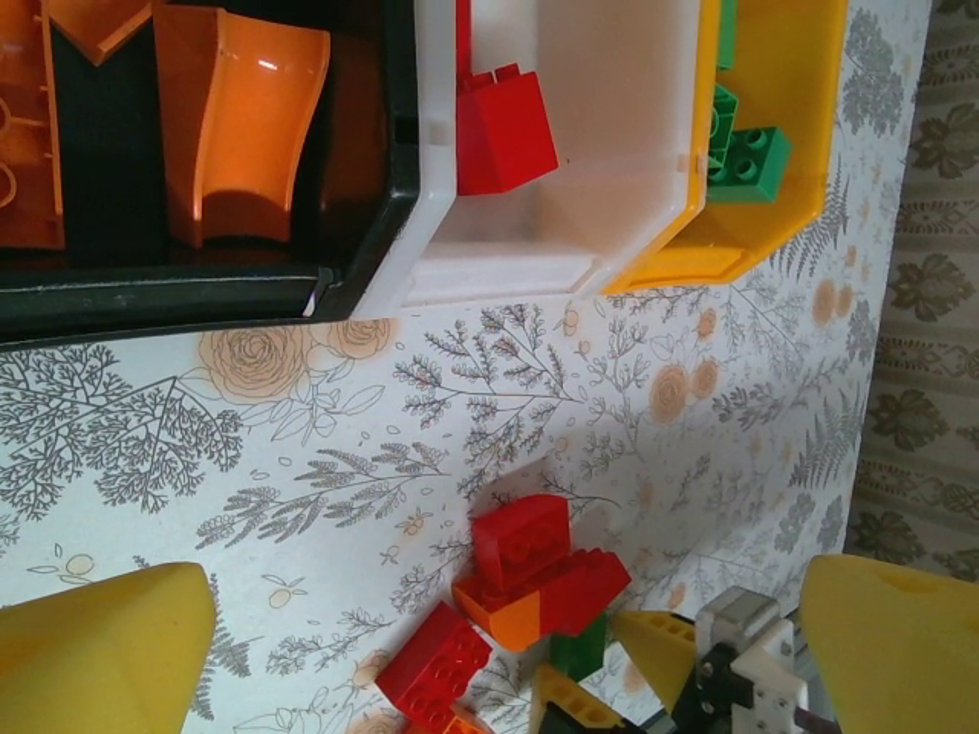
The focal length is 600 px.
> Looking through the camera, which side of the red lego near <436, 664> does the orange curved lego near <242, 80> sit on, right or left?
Left
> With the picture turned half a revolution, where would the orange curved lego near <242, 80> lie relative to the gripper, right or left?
Right
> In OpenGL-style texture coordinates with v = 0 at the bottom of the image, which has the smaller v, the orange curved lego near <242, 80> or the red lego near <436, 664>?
The red lego
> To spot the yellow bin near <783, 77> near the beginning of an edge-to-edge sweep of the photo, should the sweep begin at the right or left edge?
Right
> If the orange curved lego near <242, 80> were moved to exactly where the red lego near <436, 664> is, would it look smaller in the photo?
Yes
